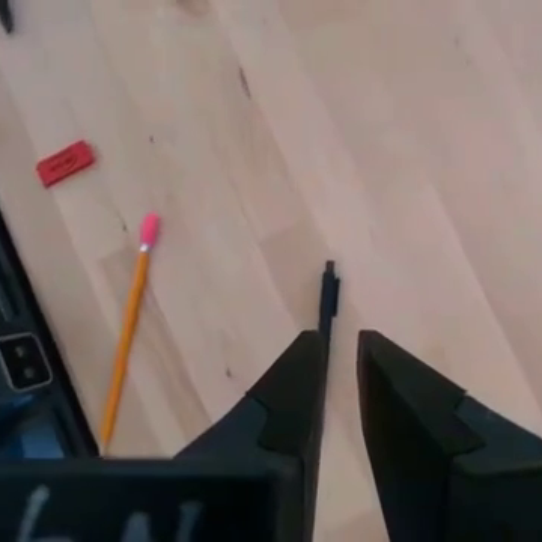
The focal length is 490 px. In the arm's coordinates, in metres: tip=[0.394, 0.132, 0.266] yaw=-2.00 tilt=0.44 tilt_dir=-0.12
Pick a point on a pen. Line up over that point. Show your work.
Pen: at (327, 303)
Spot straight below the gripper: (360, 313)
Error right in the picture ~ -0.026 m
Error up in the picture ~ 0.008 m
Picture right, in the arm's axes = (cos(yaw), sin(yaw)) = (cos(-2.00), sin(-2.00)) = (-0.416, -0.909)
Picture up, in the arm's axes = (-sin(yaw), cos(yaw)) = (0.909, -0.416)
Move = error right * picture right + error up * picture up = -0.026 * (-0.416, -0.909) + 0.008 * (0.909, -0.416) = (0.018, 0.020) m
Target = tip + move = (0.394, 0.132) + (0.018, 0.020) = (0.412, 0.152) m
Distance to move = sqrt(0.018**2 + 0.020**2) = 0.027 m
Lined up to begin with (within 0.02 m)? 0.027 >= 0.02, so no
